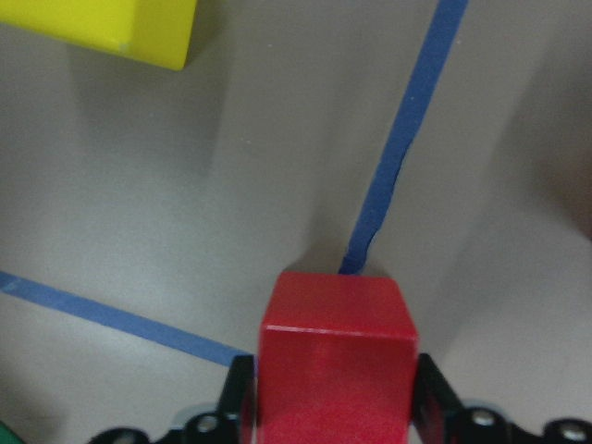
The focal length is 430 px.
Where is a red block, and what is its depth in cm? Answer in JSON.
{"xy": [338, 341], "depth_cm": 12.9}
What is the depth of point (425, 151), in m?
0.165
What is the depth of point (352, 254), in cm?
17.6
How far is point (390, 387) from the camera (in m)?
0.131
